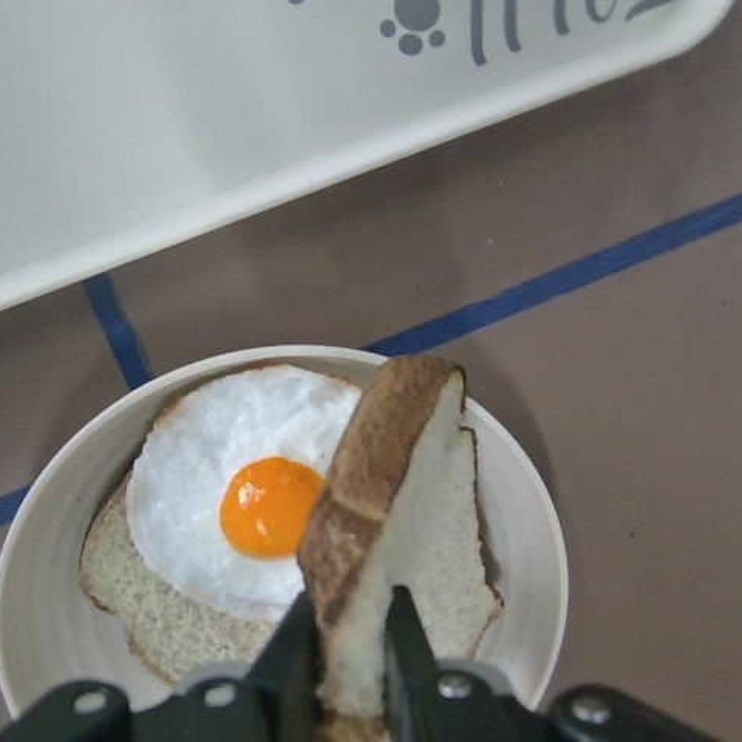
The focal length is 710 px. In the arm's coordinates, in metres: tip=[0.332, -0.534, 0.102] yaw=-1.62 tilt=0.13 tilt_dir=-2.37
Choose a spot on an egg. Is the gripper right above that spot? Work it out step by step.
Egg: at (258, 493)
Where the gripper would land: (345, 635)
Gap right in the picture ≈ -0.015 m
Gap up in the picture ≈ 0.008 m
Picture right, in the arm's axes = (cos(yaw), sin(yaw)) = (cos(-1.62), sin(-1.62)) = (-0.049, -0.999)
Picture up, in the arm's axes = (-sin(yaw), cos(yaw)) = (0.999, -0.049)
Move = gap right · picture right + gap up · picture up = -0.015 · (-0.049, -0.999) + 0.008 · (0.999, -0.049) = (0.009, 0.015) m
New position = tip + move = (0.332, -0.534) + (0.009, 0.015) = (0.341, -0.519) m
Length of the move = √(0.009² + 0.015²) = 0.017 m
Lined up (within 0.02 m)? 0.017 < 0.02, so yes
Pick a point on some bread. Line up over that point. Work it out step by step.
Bread: at (388, 526)
Where the gripper would land: (345, 635)
Gap right in the picture ≈ 0.008 m
Gap up in the picture ≈ 0.029 m
Picture right, in the arm's axes = (cos(yaw), sin(yaw)) = (cos(-1.62), sin(-1.62)) = (-0.049, -0.999)
Picture up, in the arm's axes = (-sin(yaw), cos(yaw)) = (0.999, -0.049)
Move = gap right · picture right + gap up · picture up = 0.008 · (-0.049, -0.999) + 0.029 · (0.999, -0.049) = (0.029, -0.009) m
New position = tip + move = (0.332, -0.534) + (0.029, -0.009) = (0.361, -0.543) m
Length of the move = √(0.029² + (-0.009)²) = 0.030 m
Already lined up (within 0.02 m)? 0.030 ≥ 0.02, so no
